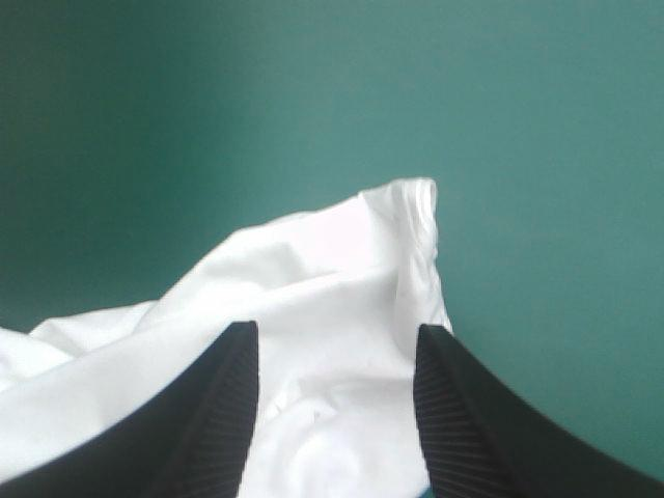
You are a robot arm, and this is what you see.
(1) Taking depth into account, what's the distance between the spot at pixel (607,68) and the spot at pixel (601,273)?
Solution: 10.4 cm.
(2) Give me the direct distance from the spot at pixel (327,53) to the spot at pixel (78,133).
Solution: 14.5 cm.
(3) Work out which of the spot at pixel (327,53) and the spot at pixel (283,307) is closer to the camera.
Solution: The spot at pixel (283,307).
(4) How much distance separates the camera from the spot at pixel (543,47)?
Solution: 26.8 cm.
